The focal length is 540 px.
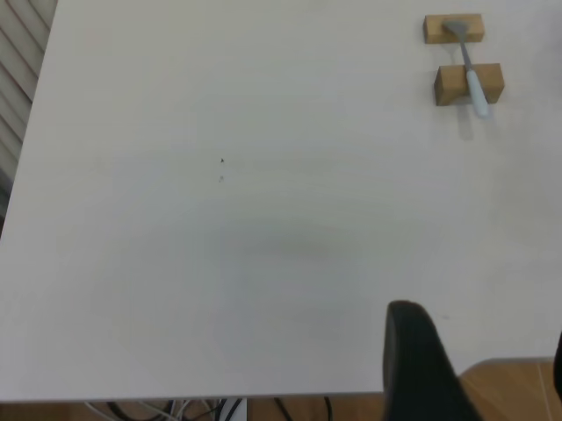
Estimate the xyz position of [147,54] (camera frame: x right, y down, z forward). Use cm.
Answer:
(-15.8, -18.4, 61.1)

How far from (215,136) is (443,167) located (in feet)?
0.760

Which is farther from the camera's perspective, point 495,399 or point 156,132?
point 495,399

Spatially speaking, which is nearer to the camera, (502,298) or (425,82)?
(502,298)

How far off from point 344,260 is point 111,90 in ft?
1.045

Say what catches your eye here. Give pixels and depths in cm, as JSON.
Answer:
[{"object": "blue spoon", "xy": [472, 74], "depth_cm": 53.1}]

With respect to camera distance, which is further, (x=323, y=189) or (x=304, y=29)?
(x=304, y=29)

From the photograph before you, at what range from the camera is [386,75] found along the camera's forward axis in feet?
1.899

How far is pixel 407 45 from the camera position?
0.594m

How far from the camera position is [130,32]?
62.6cm

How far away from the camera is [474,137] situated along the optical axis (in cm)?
54.0

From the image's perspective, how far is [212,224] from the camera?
0.517 metres

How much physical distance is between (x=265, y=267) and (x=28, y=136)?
29.6 cm

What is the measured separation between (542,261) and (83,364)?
1.348 feet

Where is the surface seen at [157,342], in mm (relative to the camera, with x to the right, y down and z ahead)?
(-113, 110, 472)

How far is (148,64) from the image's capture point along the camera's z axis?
1.987 ft

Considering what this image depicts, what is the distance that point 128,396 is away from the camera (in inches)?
17.93

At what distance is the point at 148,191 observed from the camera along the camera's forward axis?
0.536 meters
